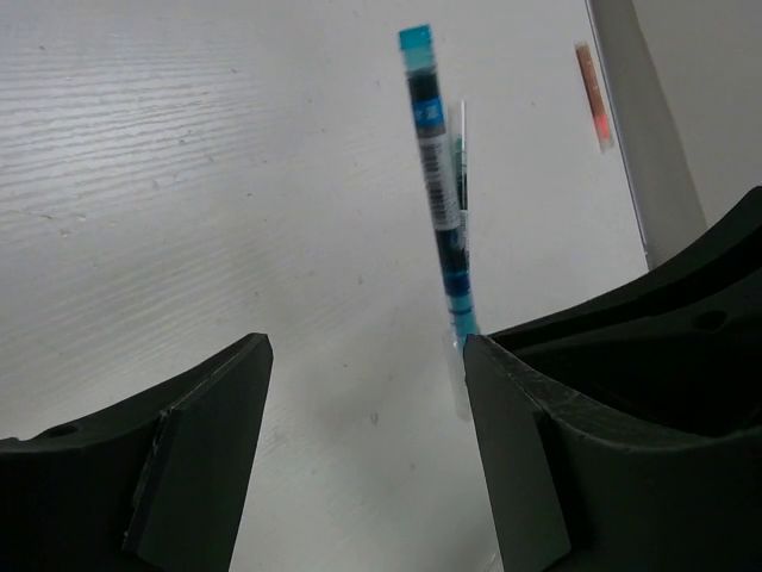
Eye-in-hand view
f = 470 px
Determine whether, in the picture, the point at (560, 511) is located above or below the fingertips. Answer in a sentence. In the picture, the point at (560, 511) is below the fingertips.
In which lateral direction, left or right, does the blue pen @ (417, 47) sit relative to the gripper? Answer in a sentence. In the photo, the blue pen @ (417, 47) is found to the right of the gripper.
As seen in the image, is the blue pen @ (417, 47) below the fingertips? No.
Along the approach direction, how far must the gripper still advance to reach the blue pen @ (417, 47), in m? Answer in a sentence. Counting only the direction the gripper points, the blue pen @ (417, 47) is ahead of the jaw tips by 0.053 m.
